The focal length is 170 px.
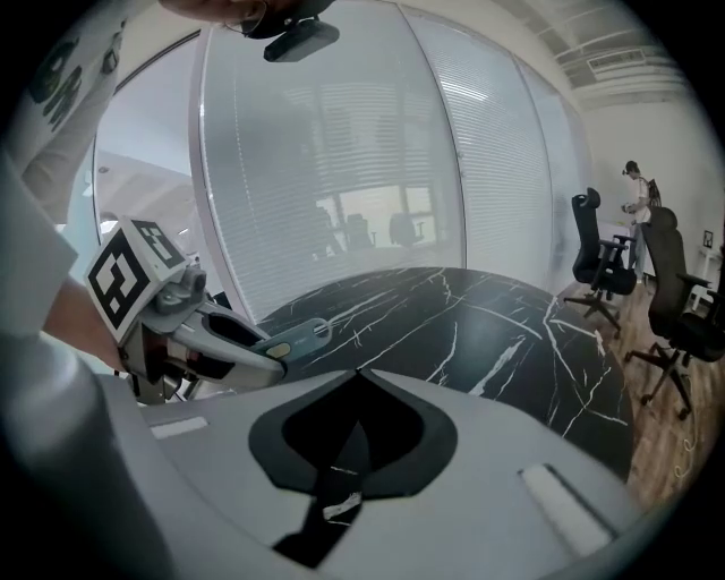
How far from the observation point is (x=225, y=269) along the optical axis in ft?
1.887

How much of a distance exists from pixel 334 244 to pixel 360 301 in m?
0.297

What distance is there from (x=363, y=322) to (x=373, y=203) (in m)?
0.484

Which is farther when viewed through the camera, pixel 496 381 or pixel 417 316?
pixel 417 316

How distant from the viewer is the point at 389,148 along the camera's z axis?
22.33 inches

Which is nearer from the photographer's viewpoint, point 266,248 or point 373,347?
point 373,347

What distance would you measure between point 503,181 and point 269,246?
1.224 meters

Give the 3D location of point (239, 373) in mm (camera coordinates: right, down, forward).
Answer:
(-101, 71, 115)

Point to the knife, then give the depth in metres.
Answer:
(296,334), 0.156 metres

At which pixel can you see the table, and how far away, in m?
(511,330), 0.249 m

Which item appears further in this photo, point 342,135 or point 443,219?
point 443,219

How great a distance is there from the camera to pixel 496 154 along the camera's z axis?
637 millimetres

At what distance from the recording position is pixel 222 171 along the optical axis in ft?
1.528

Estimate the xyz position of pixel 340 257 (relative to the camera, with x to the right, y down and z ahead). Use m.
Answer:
(-0.085, -0.122, 0.678)

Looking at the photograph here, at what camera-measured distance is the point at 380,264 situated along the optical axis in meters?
0.722

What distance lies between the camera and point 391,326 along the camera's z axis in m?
0.345

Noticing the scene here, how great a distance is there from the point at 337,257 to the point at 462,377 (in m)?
0.585

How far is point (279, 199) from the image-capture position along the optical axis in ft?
1.827

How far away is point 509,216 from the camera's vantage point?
2.534ft
